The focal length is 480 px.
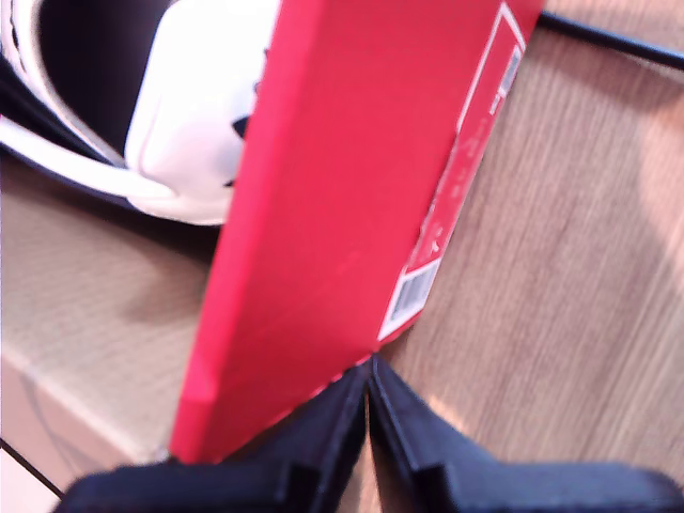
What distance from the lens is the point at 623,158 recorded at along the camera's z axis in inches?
5.75

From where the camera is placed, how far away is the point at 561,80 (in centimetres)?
15.2

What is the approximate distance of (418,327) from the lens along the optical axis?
0.593 ft

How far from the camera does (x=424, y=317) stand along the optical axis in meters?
0.18

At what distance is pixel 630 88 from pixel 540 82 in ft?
0.08

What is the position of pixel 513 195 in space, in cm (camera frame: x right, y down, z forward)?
(5.3, -2.4, 16.1)

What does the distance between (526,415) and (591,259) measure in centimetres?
5.7

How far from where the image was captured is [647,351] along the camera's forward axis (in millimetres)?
148

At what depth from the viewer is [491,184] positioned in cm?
16.4

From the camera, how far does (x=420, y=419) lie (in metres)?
0.09

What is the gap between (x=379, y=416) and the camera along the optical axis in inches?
4.04

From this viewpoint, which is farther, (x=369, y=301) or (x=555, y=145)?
(x=555, y=145)

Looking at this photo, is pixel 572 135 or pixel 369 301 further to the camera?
pixel 572 135

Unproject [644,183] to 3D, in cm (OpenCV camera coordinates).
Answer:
(8.6, -2.5, 14.4)

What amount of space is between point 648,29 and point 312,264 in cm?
12.8

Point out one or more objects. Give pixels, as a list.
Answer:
- red shoebox [331, 203]

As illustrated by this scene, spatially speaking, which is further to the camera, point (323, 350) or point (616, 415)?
point (616, 415)

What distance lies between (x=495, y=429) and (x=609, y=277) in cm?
6.5
